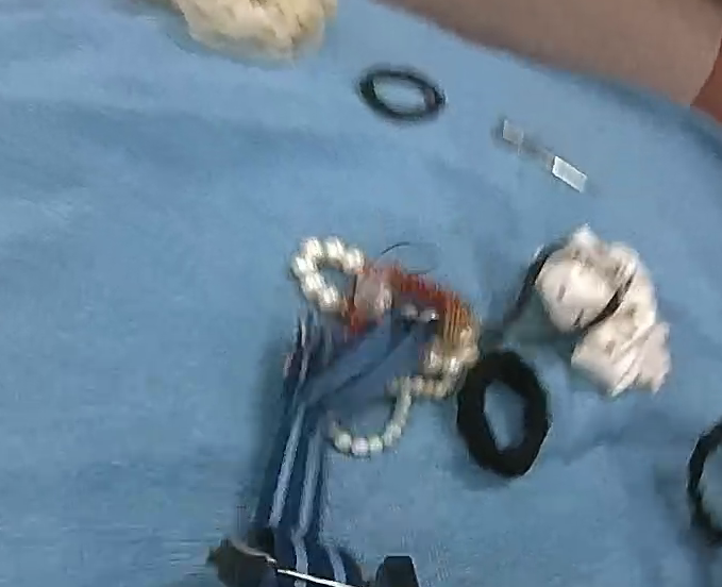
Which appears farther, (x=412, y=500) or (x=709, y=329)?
(x=709, y=329)

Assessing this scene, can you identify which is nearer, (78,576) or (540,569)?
(78,576)

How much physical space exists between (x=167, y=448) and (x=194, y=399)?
0.81 inches

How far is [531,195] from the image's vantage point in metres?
0.38

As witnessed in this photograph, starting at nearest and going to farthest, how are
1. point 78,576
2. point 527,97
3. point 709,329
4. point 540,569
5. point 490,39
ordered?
point 78,576 < point 540,569 < point 709,329 < point 527,97 < point 490,39

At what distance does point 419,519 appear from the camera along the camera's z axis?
21.2cm

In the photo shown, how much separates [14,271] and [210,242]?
76 mm

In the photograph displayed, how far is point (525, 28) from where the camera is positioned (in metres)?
0.58

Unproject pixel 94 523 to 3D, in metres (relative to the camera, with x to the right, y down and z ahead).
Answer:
(-0.074, 0.062, 0.162)

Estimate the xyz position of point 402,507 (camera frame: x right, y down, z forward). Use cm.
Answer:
(1.4, 7.2, 21.2)

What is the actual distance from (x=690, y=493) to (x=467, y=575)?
14.8 centimetres

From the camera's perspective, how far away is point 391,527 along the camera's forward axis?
205 millimetres

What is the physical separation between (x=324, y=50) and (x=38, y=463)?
313 mm

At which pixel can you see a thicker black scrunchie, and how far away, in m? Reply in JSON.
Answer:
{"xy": [502, 415], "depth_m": 0.254}

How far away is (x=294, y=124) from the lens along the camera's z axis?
12.13 inches

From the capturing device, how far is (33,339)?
189mm

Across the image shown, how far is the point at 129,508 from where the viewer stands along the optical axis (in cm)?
17.0

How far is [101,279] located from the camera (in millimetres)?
214
